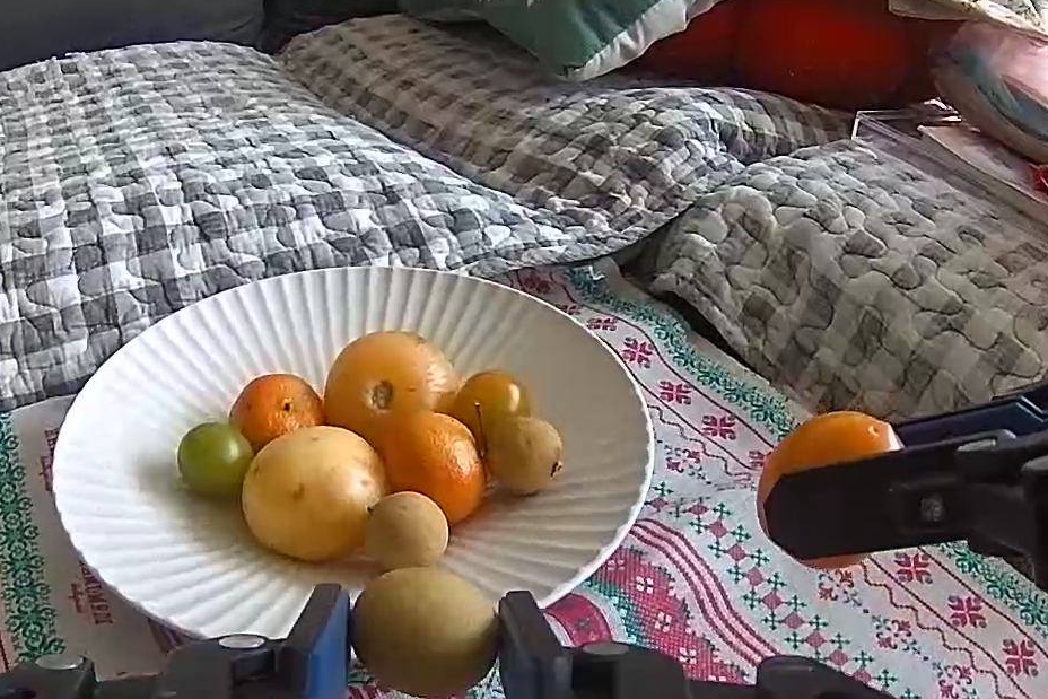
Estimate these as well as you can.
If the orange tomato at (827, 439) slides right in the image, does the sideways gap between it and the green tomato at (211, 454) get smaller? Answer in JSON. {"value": "no"}
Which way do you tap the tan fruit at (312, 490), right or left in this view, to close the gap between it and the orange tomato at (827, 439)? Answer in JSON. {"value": "right"}
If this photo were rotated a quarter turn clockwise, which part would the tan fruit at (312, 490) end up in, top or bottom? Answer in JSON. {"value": "top"}
